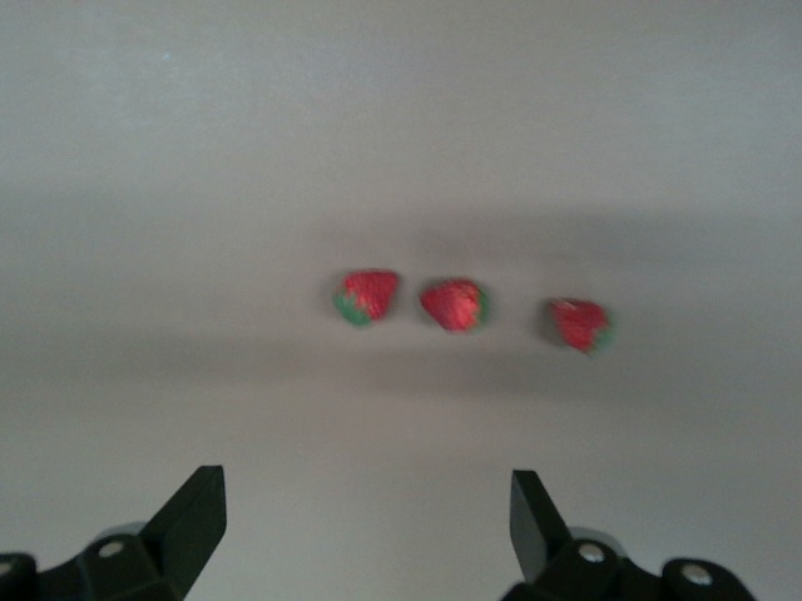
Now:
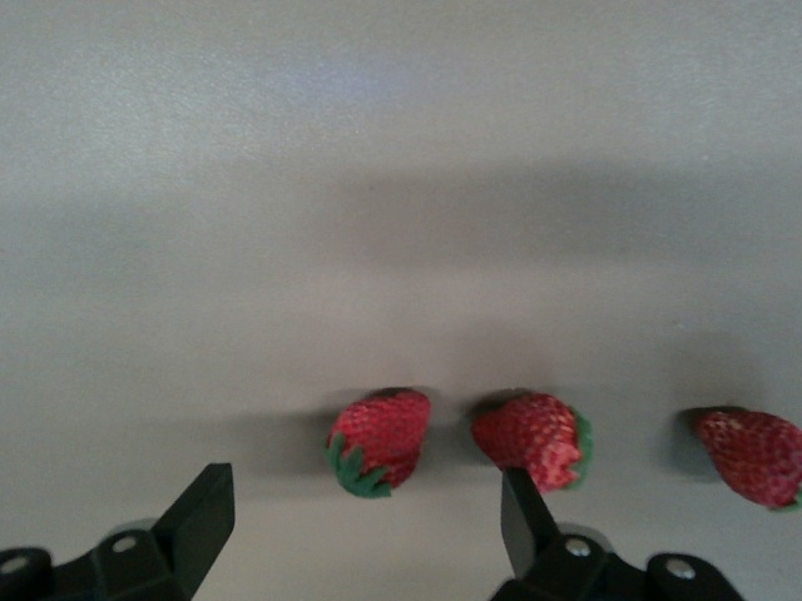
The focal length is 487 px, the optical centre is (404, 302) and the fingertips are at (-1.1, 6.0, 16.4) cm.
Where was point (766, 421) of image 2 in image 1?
[587, 304]
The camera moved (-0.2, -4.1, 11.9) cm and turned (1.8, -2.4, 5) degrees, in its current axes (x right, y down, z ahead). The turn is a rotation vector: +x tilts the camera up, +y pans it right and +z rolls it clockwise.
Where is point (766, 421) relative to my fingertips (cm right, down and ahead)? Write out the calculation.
Same point in image 1: (587, 304)
Lens distortion: small
With the camera's turn undone = (587, 304) rotated by (-1.8, 2.4, -5) degrees = (611, 302)
Shift in x = 611 - 766 = -155 px
Pixels from centre = 611 - 404 = 207 px
Depth = (focal length * move right - pixels from centre * move ahead) / shift = (487 * (-0.2) - 207 * 11.9) / (-155) = (-97.4 - 2463.3) / (-155) = -2560.7 / (-155) = 16.5 cm
Right of the camera ≈ 12.4 cm
Down from the camera ≈ 4.1 cm
Offset = (right, down, depth) - fingertips = (12.4, 4.1, 16.5) - (-1.1, 6.0, 16.4) = (13.5, -1.9, 0.1) cm
If I closed now, would that point be between the fingertips? no
